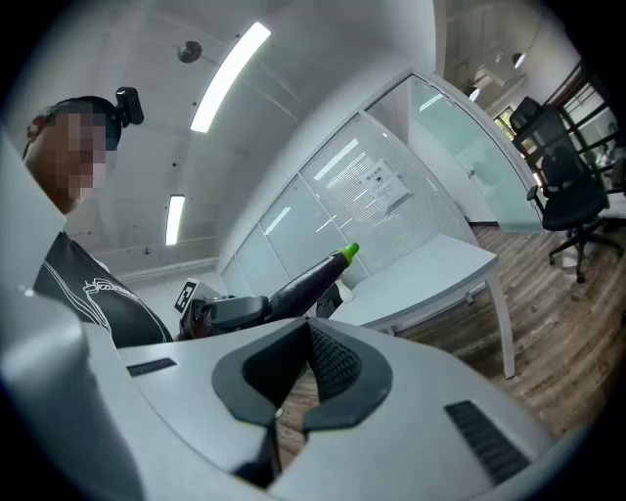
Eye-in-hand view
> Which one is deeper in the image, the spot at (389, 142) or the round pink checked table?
I don't see the round pink checked table anywhere in the frame.
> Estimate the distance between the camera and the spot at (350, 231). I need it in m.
1.71m
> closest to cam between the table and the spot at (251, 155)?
the table
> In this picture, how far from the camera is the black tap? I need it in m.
This photo doesn't show any black tap.
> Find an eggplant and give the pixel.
(310, 276)
